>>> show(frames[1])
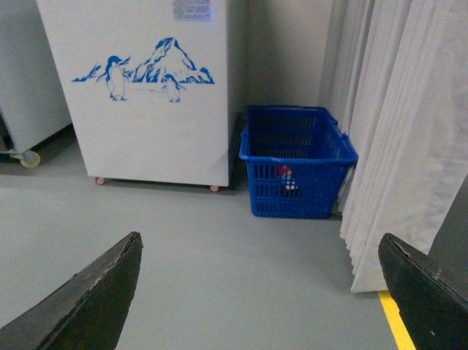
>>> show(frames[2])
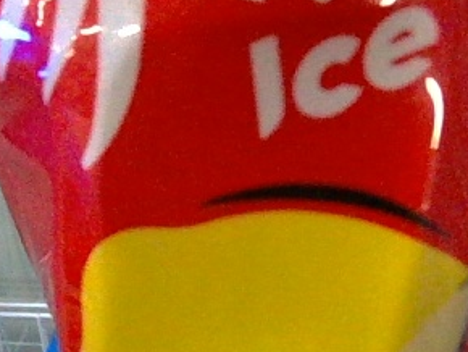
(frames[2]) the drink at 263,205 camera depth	2.1 inches.
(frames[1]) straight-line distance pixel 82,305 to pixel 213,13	32.6 inches.
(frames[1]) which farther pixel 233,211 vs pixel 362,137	Pixel 233,211.
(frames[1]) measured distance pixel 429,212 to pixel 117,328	25.7 inches.
